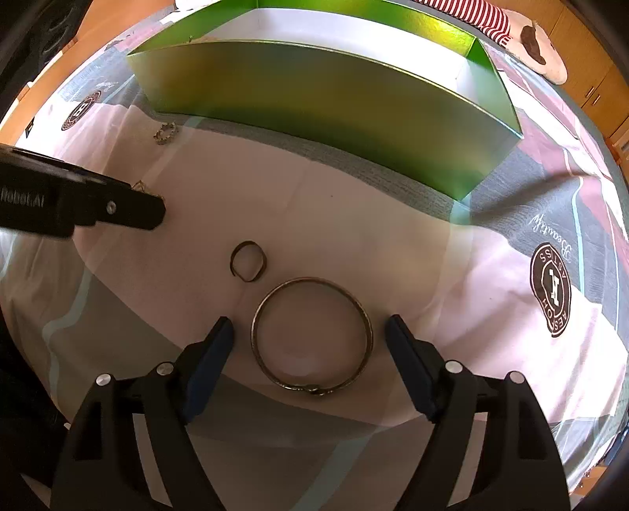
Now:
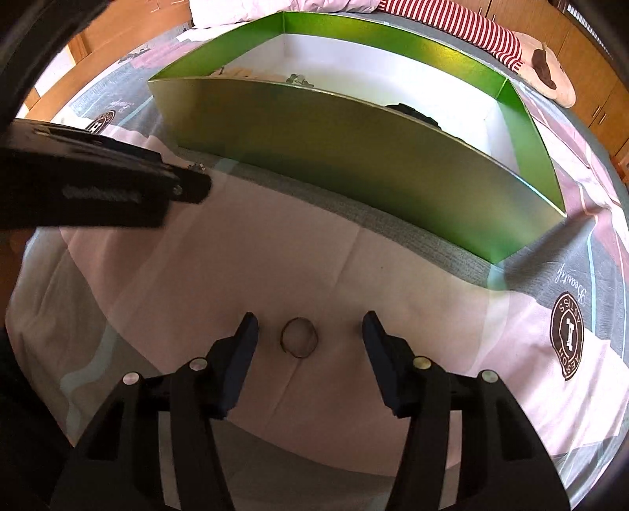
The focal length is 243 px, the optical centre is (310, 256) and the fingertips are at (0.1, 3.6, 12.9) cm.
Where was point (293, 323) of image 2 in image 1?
[243, 248]
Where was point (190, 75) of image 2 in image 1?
[164, 45]
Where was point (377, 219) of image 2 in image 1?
[327, 153]
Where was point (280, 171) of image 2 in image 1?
[244, 122]
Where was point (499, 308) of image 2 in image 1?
[462, 242]
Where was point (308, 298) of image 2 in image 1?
[257, 225]
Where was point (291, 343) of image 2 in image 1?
[240, 267]
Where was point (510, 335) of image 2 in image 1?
[479, 275]
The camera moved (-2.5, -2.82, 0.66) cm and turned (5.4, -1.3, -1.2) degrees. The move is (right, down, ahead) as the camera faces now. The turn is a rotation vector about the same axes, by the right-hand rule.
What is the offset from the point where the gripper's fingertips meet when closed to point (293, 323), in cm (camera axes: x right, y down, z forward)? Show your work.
Same point in image 1: (243, 248)
Lens distortion: small
With the camera's turn undone = (243, 248) rotated by (-5.4, 1.3, 1.2) degrees = (249, 270)
Shift in y = 270 - 323 = -53 px
Pixels from centre = 270 - 256 = 14 px
Depth = (focal length × move down - pixels from centre × move ahead) / shift = (243 × (-2.82) - 14 × 0.66) / (-53) = (-685.26 - 9.24) / (-53) = -694.5 / (-53) = 13.1 cm
Right of the camera = (x - centre x) × depth / focal length = (293 - 310) × 13.1 / 243 = -0.9 cm
Down from the camera = (y - centre y) × depth / focal length = (323 - 256) × 13.1 / 243 = 3.6 cm
Offset = (right, down, depth) - fingertips = (-0.9, 3.6, 13.1) - (0.1, 3.6, 12.9) = (-1.0, 0.0, 0.2) cm
Is that point where the fingertips would close? yes
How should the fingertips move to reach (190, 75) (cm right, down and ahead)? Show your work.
Same point in image 1: (164, 45)
Lens distortion: too large to triangulate
Estimated depth ≈ 14.0 cm
Right of the camera ≈ -9.9 cm
Down from the camera ≈ -15.0 cm
Offset = (right, down, depth) - fingertips = (-9.9, -15.0, 14.0) - (0.1, 3.6, 12.9) = (-10.0, -18.6, 1.1) cm
Is that point where the fingertips would close? no
